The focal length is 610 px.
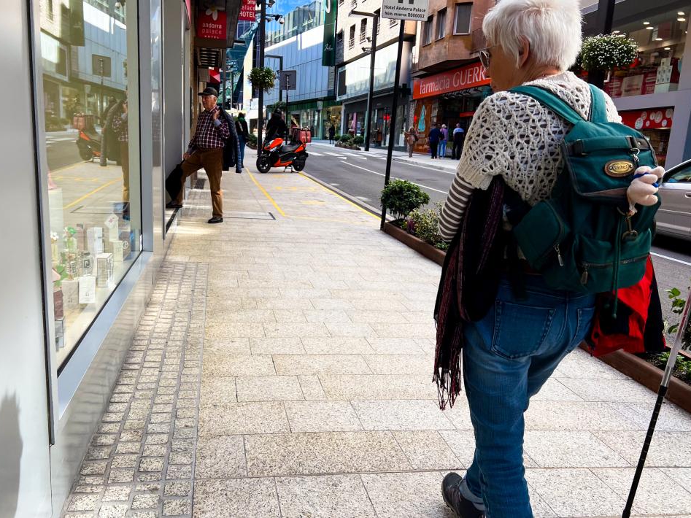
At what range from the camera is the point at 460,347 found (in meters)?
2.09

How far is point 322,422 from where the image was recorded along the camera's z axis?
334 cm

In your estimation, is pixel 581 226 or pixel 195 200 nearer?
pixel 581 226

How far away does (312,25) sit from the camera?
67475mm

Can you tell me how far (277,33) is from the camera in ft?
251

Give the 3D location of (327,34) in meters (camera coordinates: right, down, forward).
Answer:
(-1.74, -22.18, 60.63)

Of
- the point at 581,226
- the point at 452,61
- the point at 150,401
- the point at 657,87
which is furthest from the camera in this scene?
the point at 452,61

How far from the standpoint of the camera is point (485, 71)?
212cm

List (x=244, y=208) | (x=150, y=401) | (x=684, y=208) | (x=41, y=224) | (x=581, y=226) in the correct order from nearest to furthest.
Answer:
1. (x=581, y=226)
2. (x=41, y=224)
3. (x=150, y=401)
4. (x=684, y=208)
5. (x=244, y=208)

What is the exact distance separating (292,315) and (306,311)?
172 millimetres

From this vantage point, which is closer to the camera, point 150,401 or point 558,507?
point 558,507

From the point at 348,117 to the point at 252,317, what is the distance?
5594 cm

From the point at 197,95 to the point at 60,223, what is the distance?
18089 millimetres

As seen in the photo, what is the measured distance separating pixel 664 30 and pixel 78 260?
22.9 m

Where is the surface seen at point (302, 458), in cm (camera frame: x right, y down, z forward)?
(-21, 96, 296)

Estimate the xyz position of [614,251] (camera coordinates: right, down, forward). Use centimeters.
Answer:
(76, -2, 177)

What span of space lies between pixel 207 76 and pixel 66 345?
2146 centimetres

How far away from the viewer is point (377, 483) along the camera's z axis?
2796mm

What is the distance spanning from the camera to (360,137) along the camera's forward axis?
46444mm

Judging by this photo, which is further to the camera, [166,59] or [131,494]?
[166,59]

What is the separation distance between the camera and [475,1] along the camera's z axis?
108ft

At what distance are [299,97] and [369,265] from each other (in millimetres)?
68793

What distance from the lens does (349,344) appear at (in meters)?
4.58
